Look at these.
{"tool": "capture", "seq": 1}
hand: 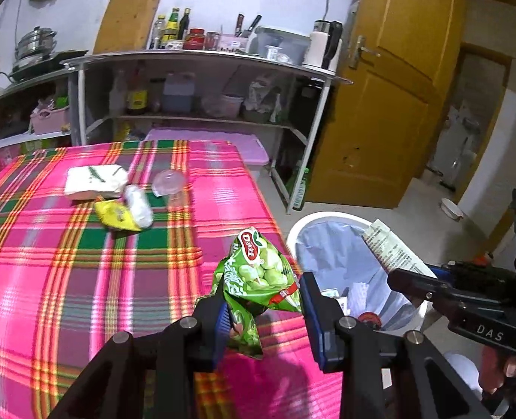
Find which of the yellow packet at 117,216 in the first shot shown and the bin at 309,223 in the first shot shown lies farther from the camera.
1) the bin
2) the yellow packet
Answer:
1)
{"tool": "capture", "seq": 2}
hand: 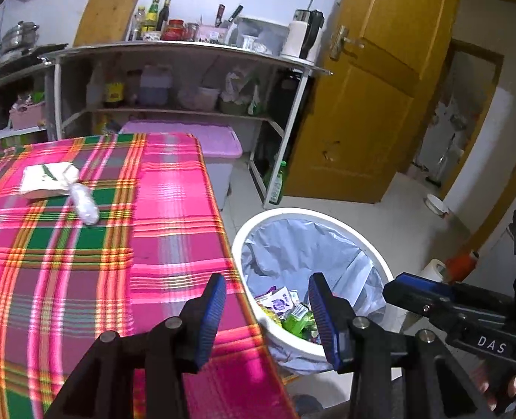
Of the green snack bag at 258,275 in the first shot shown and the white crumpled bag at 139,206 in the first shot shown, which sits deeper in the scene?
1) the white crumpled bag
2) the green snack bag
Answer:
1)
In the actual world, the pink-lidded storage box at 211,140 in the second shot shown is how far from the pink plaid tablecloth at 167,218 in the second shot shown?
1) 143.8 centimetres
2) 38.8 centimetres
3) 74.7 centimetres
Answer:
3)
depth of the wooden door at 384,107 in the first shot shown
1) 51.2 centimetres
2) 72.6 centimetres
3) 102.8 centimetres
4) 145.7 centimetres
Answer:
3)
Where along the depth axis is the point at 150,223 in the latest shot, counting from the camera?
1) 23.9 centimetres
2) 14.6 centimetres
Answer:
1)
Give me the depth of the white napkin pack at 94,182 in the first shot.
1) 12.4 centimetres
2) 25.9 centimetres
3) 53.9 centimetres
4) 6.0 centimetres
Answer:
2)
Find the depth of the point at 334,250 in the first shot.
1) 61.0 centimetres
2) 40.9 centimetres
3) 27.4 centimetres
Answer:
2)
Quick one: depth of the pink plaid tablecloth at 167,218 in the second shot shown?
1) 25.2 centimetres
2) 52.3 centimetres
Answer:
1)
